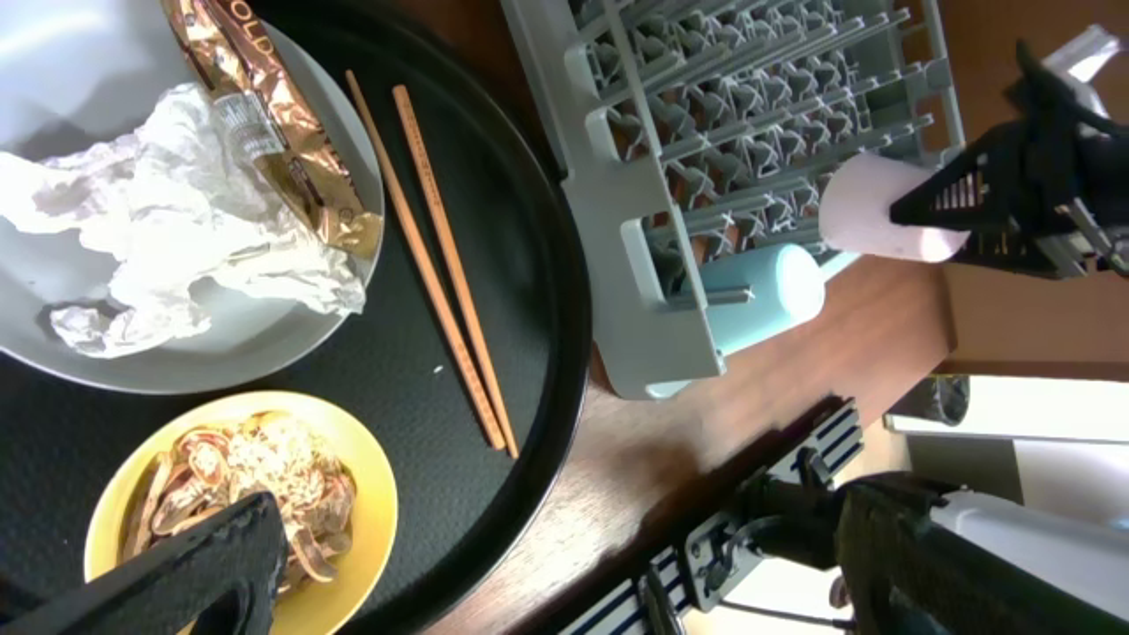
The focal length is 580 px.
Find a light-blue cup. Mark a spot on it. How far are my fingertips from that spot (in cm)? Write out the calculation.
Where the fingertips would meet: at (559, 521), depth ≈ 9.5 cm
Light-blue cup: at (778, 270), depth ≈ 39.0 cm
Forward = object depth − fingertip depth = 39.0 − 9.5 = 29.5 cm
Right of the fingertips ≈ 14.6 cm
Down from the fingertips ≈ -6.7 cm
Total distance = √(forward² + right² + down²) = √(29.5² + 14.6² + (-6.7)²) = 33.6 cm
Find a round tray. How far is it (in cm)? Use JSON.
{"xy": [381, 371], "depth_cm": 32.9}
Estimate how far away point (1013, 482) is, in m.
2.369
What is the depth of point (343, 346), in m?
0.316
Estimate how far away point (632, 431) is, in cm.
44.7
